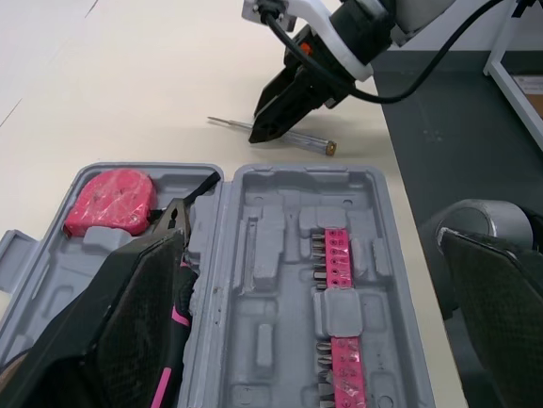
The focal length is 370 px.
The Euclidean distance from the surface at 324,282 to the surface at 287,212 measures 2.5 in.
The Euclidean distance from the surface at 4,149 to the surface at 409,236 measures 14.7 in.
The Euclidean distance from the surface at 341,12 to the surface at 450,256 measures 8.9 in.
The range from the camera to the surface at 287,212 is 11.1 in.
Of the two, the surface at 341,12 and the surface at 450,256, the one nearest the camera is the surface at 450,256.
The depth of the surface at 4,149 is 14.1 in.
